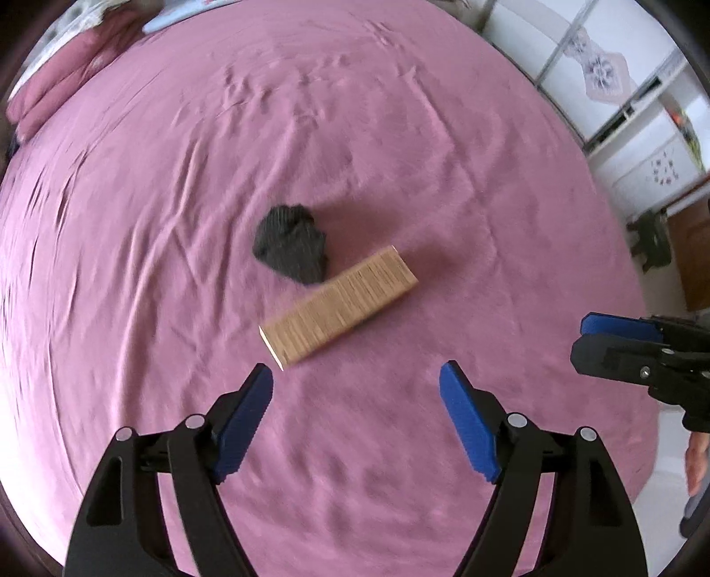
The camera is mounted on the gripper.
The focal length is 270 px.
[request] In this picture, how far from the camera is the spot at pixel 447,470, in mm? Tell me briefly.
[reply] Estimated at 208 mm.
[request] Depth reading at the spot at pixel 141,341, in mm? Answer in a sentence.
[reply] It's about 211 mm away.
[request] Which of the spot at pixel 352,193 and the spot at pixel 425,431 is at the greater distance from the camera? Answer in a sentence.
[reply] The spot at pixel 352,193 is the farther one.
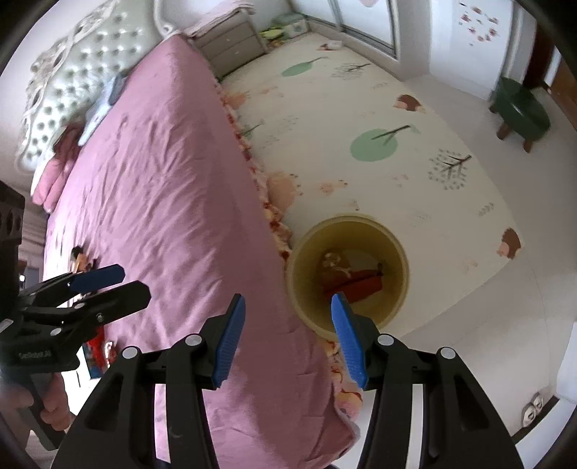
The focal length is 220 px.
[request] In this picture, how far from the camera is the spot at pixel 222,158, in mm? Tell me briefly.
[reply] Estimated at 456 mm.
[request] Depth reading at the spot at pixel 433,223, in mm? Answer in a sentence.
[reply] It's about 651 mm away.
[request] Which of the spot at pixel 300,358 and the spot at pixel 119,299 is at the greater distance from the camera? Answer in a sentence.
[reply] The spot at pixel 300,358 is the farther one.
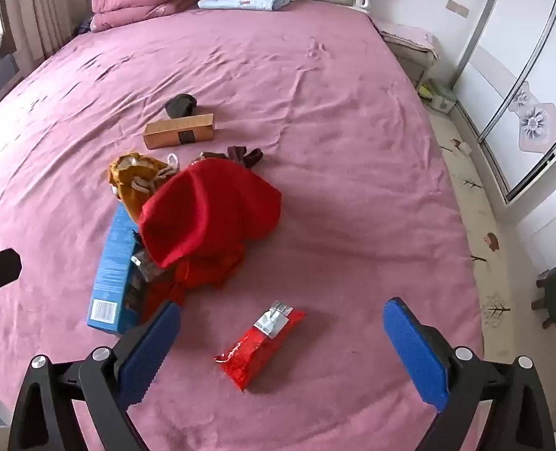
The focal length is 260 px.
[request] In this picture, how far from the camera is the spot at pixel 188,273, in mm? Tell me briefly.
[reply] Estimated at 253 mm.
[request] Depth reading at the spot at pixel 438,128, in mm? Answer in a sentence.
[reply] It's about 1425 mm away.
[request] Which of the spot at pixel 495,203 and the spot at pixel 257,401 is at the greater distance from the camera? Answer in a sentence.
[reply] The spot at pixel 495,203 is the farther one.
